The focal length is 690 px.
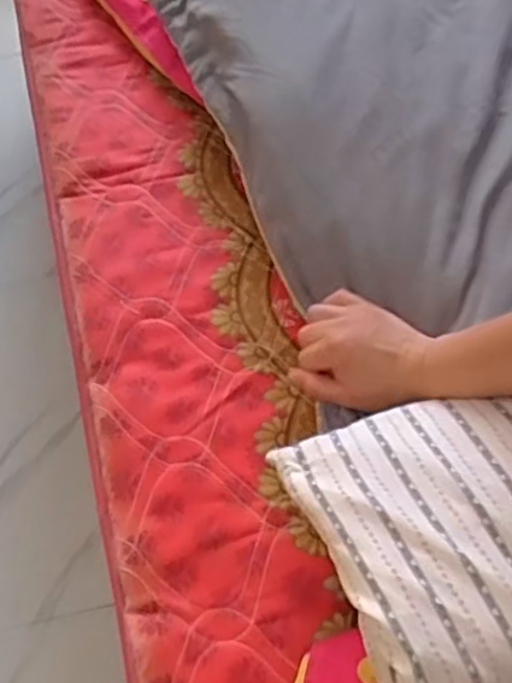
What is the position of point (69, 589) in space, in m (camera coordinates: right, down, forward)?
(-0.281, 0.375, 0.992)

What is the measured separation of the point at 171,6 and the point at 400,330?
50.7cm

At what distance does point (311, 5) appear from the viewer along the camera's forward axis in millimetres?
769

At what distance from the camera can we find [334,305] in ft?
2.039

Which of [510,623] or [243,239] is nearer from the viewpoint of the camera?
[510,623]

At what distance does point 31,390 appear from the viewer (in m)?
1.198

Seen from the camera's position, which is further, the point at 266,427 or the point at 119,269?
the point at 119,269

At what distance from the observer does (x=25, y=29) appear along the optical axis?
0.912 meters

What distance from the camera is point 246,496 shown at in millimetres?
586

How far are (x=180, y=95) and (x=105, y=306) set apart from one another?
308mm

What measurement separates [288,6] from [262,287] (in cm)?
30.3

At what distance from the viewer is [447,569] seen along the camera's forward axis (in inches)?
17.05

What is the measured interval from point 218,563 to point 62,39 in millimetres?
699

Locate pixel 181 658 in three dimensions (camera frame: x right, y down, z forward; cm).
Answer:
(-5.8, 24.8, 51.9)

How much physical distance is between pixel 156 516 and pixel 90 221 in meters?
0.337

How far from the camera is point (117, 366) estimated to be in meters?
0.651

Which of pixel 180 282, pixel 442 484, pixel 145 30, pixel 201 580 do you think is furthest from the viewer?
pixel 145 30

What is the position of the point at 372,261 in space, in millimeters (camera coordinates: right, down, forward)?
(97, -66, 618)

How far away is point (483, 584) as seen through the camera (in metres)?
0.427

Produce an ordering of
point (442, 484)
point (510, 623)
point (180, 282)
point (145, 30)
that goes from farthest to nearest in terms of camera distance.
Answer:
point (145, 30) > point (180, 282) > point (442, 484) > point (510, 623)

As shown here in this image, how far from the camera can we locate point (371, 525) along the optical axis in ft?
1.497

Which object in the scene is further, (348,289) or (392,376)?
(348,289)

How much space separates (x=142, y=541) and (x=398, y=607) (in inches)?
9.06
